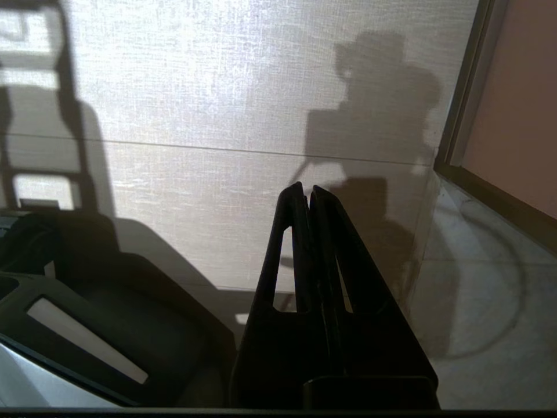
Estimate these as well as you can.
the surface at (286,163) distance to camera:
46 cm.
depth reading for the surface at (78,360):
29 cm.
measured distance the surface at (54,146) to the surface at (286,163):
29 cm.
